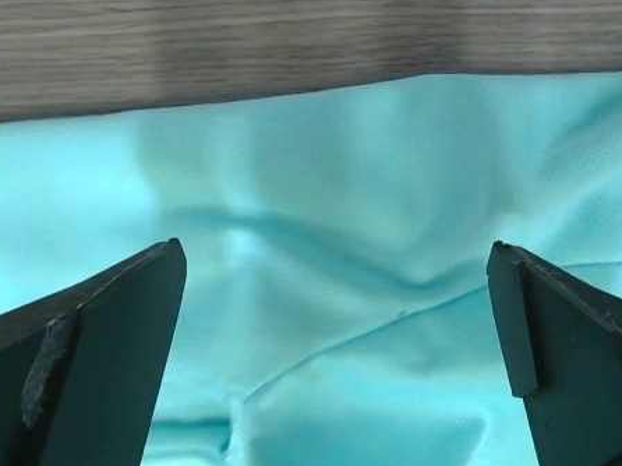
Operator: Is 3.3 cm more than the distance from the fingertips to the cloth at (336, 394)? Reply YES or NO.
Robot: NO
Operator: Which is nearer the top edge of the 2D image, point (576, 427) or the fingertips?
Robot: the fingertips
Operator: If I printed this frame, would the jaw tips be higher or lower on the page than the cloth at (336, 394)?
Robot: higher
